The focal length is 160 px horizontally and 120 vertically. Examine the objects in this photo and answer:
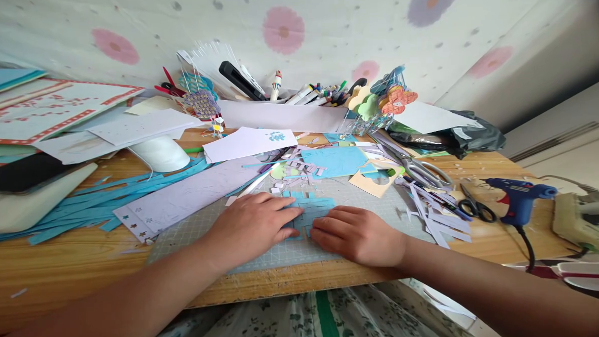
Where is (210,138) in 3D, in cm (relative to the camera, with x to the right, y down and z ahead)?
(-22.5, -10.0, 40.8)

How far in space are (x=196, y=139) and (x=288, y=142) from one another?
0.231 m

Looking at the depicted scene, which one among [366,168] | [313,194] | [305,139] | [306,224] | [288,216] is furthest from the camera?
[305,139]

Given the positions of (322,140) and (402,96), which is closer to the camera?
(402,96)

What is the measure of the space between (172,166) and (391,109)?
0.466m

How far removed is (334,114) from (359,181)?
242 millimetres

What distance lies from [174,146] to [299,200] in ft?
0.834

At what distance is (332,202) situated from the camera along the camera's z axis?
28.1cm

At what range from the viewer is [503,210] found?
31.6cm

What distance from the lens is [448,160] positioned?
43.3 cm

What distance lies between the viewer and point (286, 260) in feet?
0.705

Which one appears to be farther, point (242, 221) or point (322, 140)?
point (322, 140)

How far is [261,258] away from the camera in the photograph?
0.214 meters

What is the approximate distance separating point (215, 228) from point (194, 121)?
0.224 meters

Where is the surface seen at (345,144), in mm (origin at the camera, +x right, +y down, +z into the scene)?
(125, -86, 425)

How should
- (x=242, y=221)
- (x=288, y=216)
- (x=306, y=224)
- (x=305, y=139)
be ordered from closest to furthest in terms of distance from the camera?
(x=242, y=221)
(x=288, y=216)
(x=306, y=224)
(x=305, y=139)

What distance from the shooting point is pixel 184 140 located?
399mm

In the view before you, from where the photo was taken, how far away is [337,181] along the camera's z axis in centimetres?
32.5

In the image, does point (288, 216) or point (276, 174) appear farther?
point (276, 174)

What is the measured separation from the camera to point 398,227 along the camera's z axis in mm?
265

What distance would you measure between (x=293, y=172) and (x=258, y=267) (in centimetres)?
20.6

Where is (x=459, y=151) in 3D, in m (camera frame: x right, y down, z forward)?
(0.406, -0.057, 0.386)

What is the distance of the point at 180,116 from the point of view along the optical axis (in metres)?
0.272
